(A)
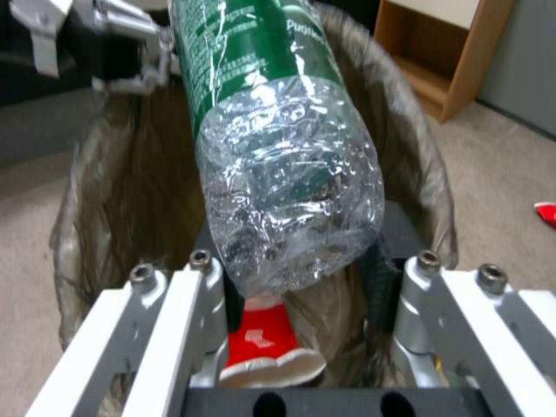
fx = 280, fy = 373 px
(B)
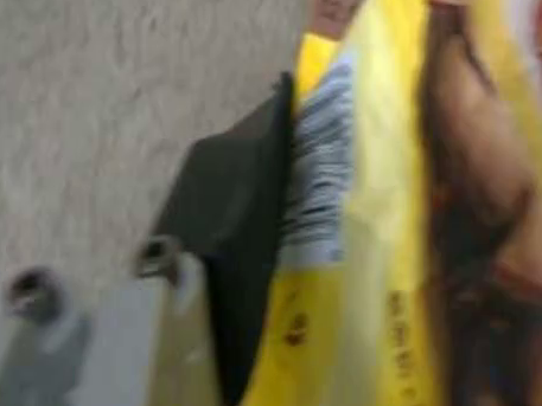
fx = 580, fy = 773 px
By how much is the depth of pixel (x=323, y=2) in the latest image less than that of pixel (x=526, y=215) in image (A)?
66.6 cm
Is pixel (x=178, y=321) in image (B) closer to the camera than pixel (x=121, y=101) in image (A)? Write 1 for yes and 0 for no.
1
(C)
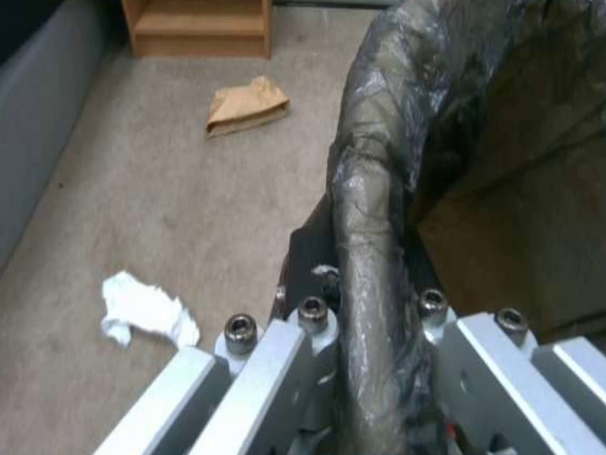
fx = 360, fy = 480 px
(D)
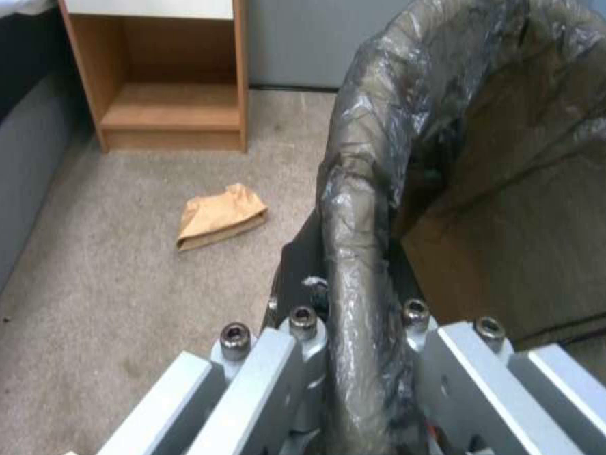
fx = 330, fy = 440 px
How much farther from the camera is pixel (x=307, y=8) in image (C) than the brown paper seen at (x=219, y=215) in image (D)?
51.7 cm
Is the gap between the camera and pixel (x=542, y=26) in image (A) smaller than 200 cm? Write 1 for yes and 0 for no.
1
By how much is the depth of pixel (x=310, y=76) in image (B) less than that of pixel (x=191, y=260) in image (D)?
56.9 cm
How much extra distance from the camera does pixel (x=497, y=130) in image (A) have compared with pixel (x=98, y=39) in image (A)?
87.1 cm
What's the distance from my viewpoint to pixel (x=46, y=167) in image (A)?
79.5 cm
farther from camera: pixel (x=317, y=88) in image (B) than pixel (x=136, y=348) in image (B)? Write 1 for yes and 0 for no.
1
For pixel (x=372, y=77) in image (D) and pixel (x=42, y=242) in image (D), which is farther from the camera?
Pixel (x=42, y=242) in image (D)
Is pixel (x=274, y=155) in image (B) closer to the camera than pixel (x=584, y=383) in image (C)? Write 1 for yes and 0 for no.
0
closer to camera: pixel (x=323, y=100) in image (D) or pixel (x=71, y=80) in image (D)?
Pixel (x=71, y=80) in image (D)
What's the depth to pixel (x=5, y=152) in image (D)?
61.8 cm
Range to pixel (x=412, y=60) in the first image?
131.0 cm
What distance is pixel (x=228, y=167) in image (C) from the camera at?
76.8 cm
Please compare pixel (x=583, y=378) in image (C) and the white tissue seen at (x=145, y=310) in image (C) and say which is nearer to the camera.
Pixel (x=583, y=378) in image (C)
